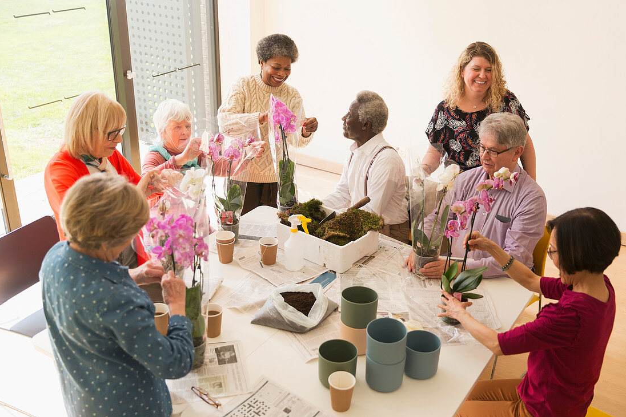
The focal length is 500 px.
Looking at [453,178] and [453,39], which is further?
[453,39]

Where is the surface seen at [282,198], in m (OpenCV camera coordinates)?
(-0.17, -0.05, 2.74)

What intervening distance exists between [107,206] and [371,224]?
142 centimetres

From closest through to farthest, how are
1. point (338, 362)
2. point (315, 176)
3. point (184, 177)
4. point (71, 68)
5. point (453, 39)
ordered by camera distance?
point (338, 362) < point (184, 177) < point (71, 68) < point (453, 39) < point (315, 176)

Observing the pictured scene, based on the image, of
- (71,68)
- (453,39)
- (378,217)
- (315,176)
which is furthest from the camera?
(315,176)

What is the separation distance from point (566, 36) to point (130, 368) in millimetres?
4273

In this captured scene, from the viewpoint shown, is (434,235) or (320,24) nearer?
(434,235)

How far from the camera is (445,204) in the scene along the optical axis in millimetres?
2168

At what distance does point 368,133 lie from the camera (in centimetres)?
289

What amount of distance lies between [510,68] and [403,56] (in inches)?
40.9

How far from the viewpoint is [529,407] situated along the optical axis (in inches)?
70.2

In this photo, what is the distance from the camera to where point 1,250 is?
241 centimetres

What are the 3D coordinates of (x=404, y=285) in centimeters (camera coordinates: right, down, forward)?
(40, 34, 219)

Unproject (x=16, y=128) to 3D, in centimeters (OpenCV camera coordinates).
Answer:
(-207, -56, 349)

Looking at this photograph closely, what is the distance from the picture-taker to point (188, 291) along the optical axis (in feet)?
5.27

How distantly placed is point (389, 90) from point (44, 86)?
124 inches

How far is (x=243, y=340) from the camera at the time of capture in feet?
6.02

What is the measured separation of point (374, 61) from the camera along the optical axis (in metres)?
5.16

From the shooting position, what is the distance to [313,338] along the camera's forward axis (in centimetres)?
185

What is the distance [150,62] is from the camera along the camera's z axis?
485 cm

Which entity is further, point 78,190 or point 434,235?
point 434,235

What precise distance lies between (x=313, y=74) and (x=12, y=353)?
408 cm

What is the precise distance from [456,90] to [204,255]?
7.06 feet
